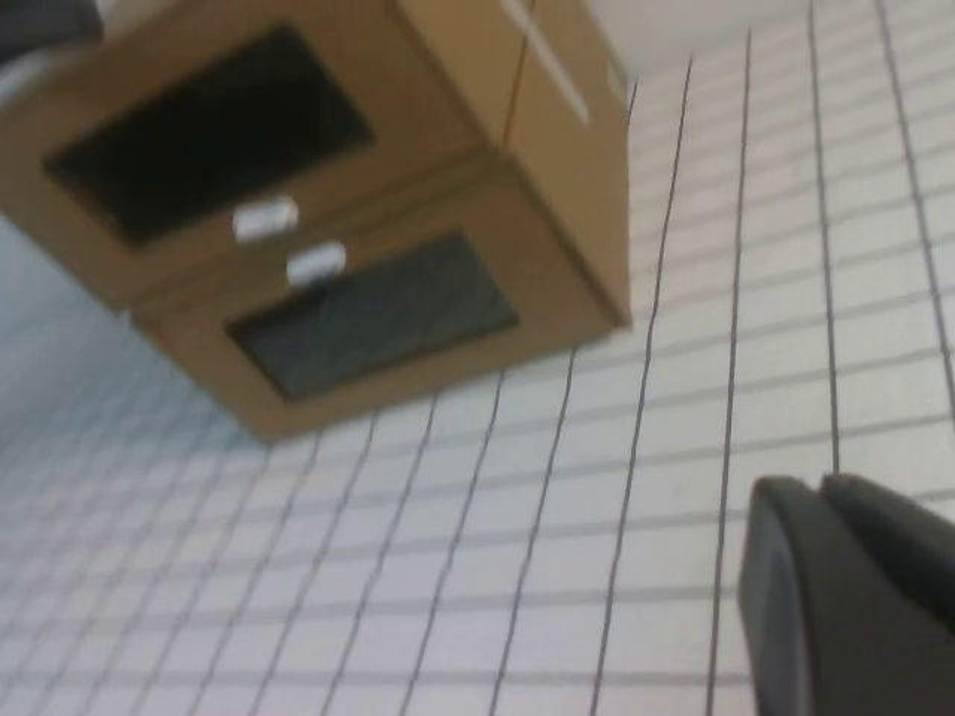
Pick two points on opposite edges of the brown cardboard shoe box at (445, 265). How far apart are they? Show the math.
Physical size ≈ 34.9 cm
Edges: (243, 421), (625, 128)
Size in the image = √((625 − 243)² + (421 − 128)²) = 481 px
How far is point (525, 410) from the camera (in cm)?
51.5
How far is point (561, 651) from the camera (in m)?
0.389
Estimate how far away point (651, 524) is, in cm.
41.0
